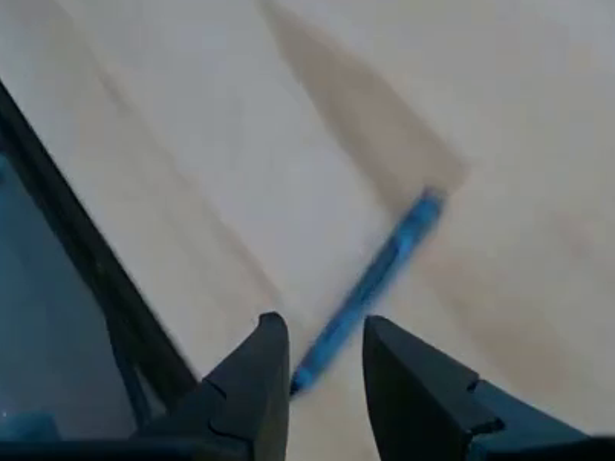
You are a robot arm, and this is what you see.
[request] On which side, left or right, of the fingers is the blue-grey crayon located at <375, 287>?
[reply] right
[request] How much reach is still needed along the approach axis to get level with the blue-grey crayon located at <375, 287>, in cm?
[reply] 5.8
